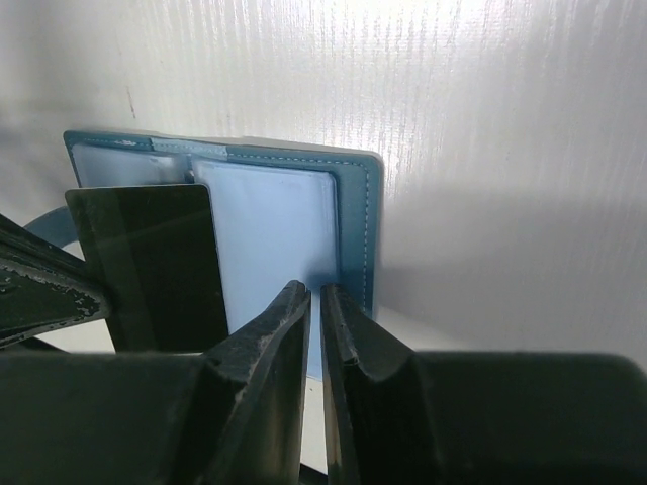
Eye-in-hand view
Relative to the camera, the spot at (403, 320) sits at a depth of 15.3 cm.
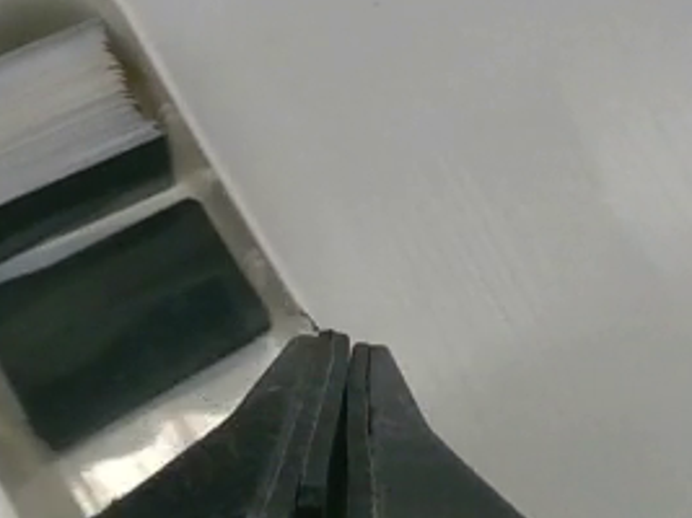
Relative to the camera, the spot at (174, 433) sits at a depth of 35.5 cm.
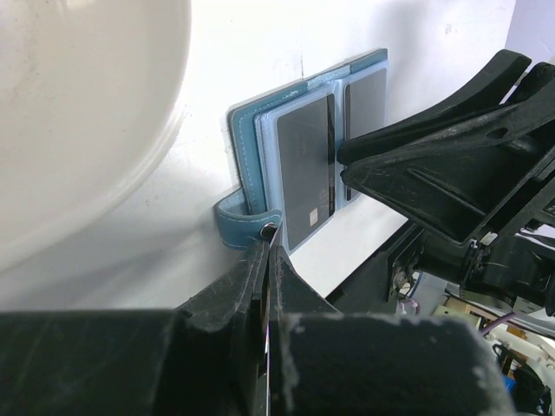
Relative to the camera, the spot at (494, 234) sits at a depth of 19.8 cm.
